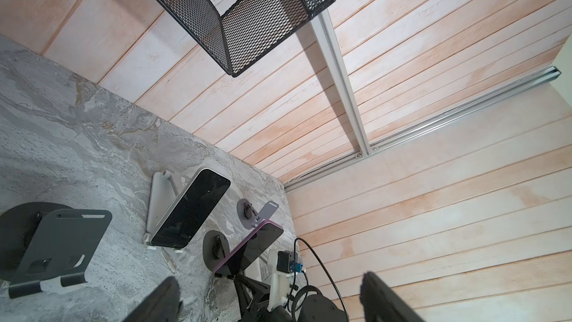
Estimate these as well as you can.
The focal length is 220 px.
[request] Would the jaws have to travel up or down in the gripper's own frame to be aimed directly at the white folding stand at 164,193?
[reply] Move down.
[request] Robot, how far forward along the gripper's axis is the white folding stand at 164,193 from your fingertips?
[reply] The white folding stand at 164,193 is 11.0 inches ahead.
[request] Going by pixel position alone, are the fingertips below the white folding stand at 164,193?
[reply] Yes.
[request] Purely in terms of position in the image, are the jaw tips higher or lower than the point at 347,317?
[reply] The jaw tips are higher in the image.
